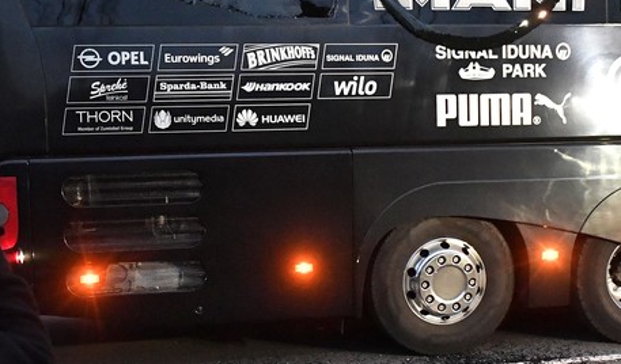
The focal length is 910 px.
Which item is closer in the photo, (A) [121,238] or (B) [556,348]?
(A) [121,238]

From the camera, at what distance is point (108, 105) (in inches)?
206

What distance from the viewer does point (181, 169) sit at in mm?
5422

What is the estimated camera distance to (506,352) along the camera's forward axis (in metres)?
6.29

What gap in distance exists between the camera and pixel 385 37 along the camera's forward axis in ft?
18.5

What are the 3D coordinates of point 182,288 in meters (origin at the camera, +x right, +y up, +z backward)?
(-0.77, -0.64, -5.51)

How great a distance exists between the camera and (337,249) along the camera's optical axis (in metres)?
5.75

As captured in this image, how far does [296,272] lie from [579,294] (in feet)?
6.49

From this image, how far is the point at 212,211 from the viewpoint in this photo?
550 cm

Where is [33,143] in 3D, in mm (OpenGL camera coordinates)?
(-1588, 220, -5134)

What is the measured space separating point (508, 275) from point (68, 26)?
3.22 meters

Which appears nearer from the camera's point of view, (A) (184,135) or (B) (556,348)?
(A) (184,135)

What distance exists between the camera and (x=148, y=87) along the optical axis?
526cm

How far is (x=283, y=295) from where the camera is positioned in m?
5.69

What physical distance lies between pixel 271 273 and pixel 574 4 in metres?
2.60

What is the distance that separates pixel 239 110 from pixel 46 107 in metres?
1.13

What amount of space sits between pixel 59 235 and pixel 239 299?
3.82 ft

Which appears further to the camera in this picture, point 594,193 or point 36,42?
point 594,193

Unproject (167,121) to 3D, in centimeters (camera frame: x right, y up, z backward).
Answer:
(-84, 36, -533)

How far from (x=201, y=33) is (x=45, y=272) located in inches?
66.0

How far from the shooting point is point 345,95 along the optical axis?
221 inches
